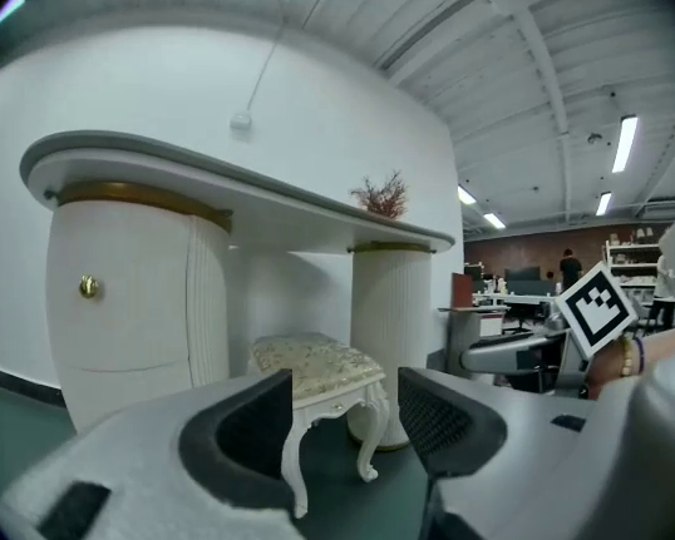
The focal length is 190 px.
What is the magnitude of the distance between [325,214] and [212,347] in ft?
1.080

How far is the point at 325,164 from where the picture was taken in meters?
0.939

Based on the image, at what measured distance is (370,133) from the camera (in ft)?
3.659

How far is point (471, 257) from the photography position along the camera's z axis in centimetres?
523.9

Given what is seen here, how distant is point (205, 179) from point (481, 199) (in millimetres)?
5125

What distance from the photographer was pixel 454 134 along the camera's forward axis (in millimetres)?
1990

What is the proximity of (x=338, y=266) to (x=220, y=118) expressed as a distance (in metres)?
0.928

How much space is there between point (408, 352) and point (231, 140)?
1.109 metres

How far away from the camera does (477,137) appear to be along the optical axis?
1.908 m

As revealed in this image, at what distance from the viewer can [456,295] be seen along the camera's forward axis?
5.050ft

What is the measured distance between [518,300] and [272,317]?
3641mm

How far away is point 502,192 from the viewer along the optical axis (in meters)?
3.061

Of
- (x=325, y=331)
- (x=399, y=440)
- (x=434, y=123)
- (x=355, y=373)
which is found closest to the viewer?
(x=355, y=373)

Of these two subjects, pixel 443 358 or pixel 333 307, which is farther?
pixel 443 358

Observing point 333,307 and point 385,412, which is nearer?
point 385,412

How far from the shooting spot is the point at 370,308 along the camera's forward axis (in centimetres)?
56.4

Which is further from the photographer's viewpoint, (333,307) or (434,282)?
(434,282)

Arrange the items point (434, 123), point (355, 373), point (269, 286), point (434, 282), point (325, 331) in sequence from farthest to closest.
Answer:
point (434, 123) > point (434, 282) > point (325, 331) > point (269, 286) > point (355, 373)

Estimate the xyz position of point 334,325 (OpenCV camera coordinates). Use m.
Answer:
(-0.017, 0.276, 0.920)

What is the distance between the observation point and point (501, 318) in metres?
1.063

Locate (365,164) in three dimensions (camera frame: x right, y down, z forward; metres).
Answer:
(0.169, -0.652, 1.076)

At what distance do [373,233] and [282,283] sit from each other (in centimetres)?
49.5

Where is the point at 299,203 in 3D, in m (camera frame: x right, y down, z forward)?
(-0.065, -0.112, 0.308)
